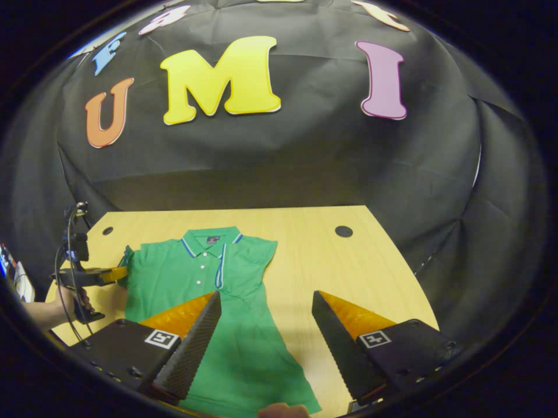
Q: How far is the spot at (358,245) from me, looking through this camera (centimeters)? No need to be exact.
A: 47 centimeters
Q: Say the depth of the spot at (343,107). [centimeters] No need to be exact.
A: 39 centimeters
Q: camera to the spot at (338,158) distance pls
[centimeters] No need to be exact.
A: 51 centimeters
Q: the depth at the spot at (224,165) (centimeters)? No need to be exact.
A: 51 centimeters
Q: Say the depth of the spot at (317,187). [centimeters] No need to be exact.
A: 58 centimeters
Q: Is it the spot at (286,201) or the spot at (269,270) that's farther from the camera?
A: The spot at (286,201)
